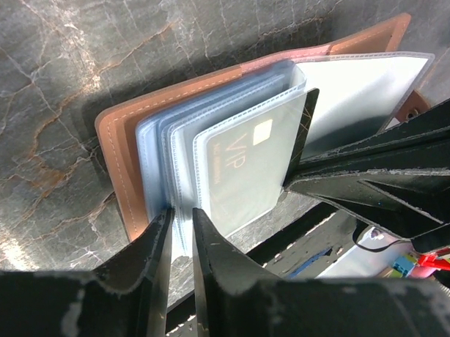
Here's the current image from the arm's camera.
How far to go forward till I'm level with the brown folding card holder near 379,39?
about 6 cm
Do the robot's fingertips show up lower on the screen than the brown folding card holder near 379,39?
yes
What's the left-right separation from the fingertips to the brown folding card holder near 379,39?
right by 9 cm
